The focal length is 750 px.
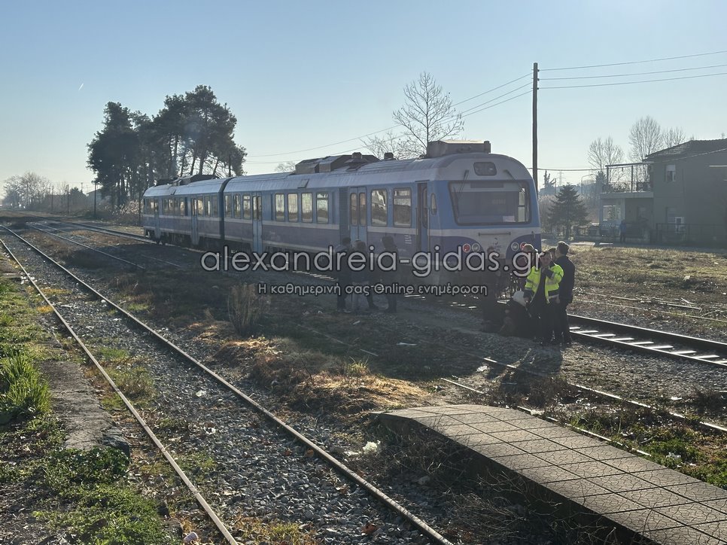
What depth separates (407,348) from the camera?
12.2 m

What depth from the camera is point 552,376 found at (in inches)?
392

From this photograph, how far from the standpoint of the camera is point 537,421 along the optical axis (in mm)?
7418

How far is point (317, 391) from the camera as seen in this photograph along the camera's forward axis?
939 cm

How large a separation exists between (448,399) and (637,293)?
452 inches

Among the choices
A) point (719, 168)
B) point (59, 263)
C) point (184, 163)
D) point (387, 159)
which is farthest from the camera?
point (184, 163)

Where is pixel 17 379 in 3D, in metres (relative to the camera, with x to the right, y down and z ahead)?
(-4.28, 1.32, 9.27)

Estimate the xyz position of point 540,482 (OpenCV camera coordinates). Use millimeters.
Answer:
(1307, 1552, 5520)

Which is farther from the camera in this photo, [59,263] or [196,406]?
[59,263]

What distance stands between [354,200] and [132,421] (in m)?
10.9

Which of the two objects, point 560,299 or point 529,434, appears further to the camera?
point 560,299

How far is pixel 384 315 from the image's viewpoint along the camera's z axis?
15.7m

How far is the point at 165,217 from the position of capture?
121 ft

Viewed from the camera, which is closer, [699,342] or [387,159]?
[699,342]

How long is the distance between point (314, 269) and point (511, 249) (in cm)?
791

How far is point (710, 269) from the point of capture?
79.1 feet

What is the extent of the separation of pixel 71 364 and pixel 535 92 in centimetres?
2316

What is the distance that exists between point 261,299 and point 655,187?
3667 centimetres

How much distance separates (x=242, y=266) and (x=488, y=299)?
1348cm

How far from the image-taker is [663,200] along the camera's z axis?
4619 cm

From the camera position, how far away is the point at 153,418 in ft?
28.6

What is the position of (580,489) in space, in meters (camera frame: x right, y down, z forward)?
(1.56, 1.56, 5.39)

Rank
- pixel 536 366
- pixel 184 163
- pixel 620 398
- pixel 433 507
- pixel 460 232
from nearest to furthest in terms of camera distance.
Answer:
pixel 433 507 → pixel 620 398 → pixel 536 366 → pixel 460 232 → pixel 184 163
